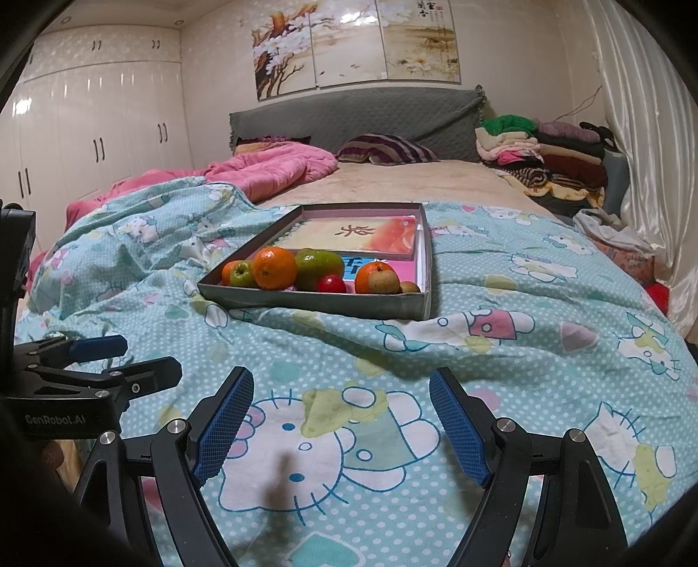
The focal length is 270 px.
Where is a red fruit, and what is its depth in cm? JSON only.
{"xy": [330, 284], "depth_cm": 23.1}
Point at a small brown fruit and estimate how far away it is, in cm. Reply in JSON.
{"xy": [384, 282], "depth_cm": 19.8}
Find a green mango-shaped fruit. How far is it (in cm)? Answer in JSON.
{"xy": [316, 264], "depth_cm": 24.3}
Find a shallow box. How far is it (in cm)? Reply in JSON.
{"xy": [367, 305], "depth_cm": 20.6}
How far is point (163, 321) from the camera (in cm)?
22.8
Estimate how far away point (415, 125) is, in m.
1.658
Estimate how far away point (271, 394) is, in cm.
16.9
